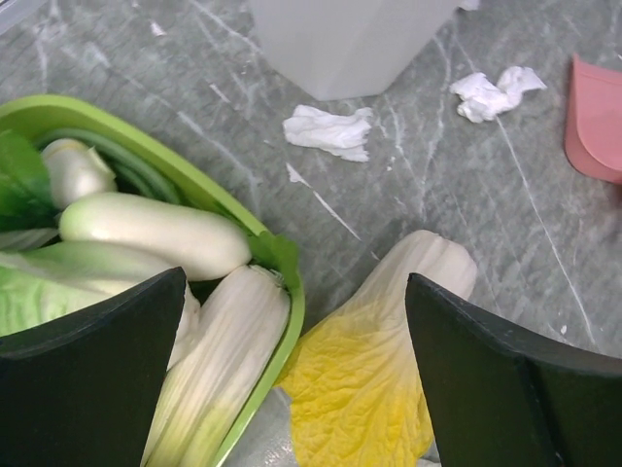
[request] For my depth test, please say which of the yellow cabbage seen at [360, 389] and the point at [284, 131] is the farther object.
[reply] the point at [284, 131]
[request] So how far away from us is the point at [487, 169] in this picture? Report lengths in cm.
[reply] 37.3 centimeters
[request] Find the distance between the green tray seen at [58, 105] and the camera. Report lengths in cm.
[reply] 27.2 centimeters
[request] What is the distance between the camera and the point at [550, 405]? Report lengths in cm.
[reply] 6.0 centimeters
